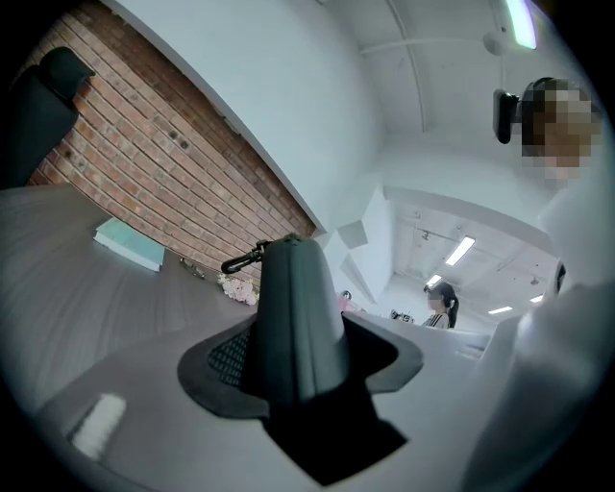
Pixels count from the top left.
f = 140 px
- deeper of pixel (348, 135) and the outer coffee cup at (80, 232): outer coffee cup not visible
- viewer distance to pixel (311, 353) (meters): 0.073
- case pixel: (298, 288)
